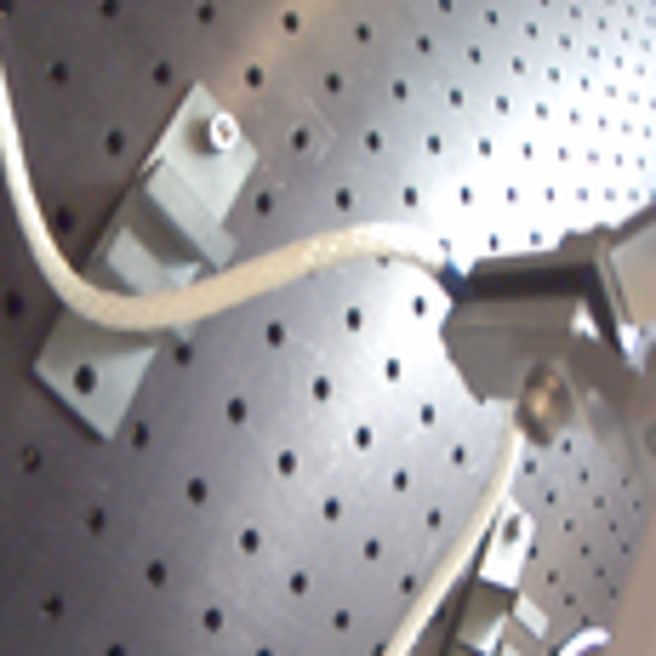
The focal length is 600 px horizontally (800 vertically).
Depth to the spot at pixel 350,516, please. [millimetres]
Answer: 223 mm
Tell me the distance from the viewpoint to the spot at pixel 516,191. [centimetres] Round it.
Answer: 28 cm
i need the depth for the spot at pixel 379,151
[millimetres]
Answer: 234 mm
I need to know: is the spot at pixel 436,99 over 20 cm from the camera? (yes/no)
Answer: yes
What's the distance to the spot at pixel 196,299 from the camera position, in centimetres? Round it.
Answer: 14 cm
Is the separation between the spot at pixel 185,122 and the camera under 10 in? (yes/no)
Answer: yes
